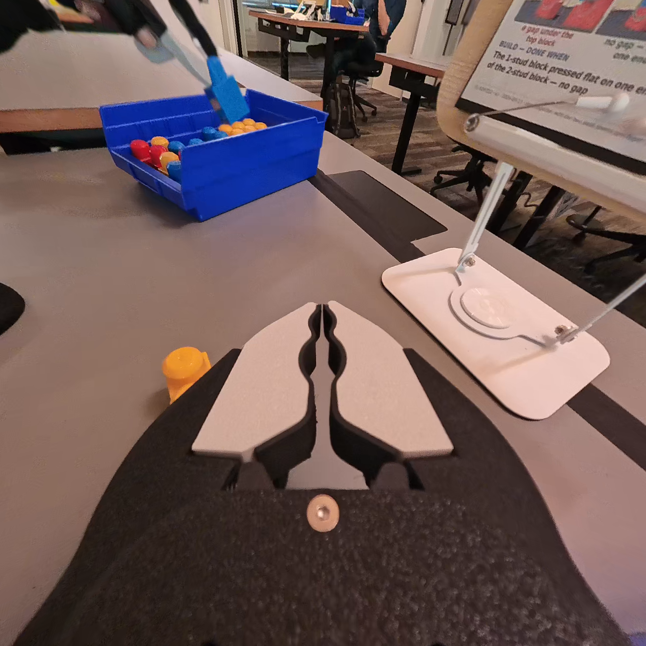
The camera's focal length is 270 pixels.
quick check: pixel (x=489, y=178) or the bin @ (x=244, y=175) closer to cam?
the bin @ (x=244, y=175)
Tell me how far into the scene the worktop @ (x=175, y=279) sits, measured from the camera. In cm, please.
I'd say 32.1cm.
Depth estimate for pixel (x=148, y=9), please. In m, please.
Depth: 0.249m.
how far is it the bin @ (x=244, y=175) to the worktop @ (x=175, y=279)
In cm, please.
Roughly 20.1cm.
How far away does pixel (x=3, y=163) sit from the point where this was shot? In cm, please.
I'd estimate 47.4cm.
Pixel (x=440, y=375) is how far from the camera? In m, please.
The camera is 0.085m from pixel (x=440, y=375).
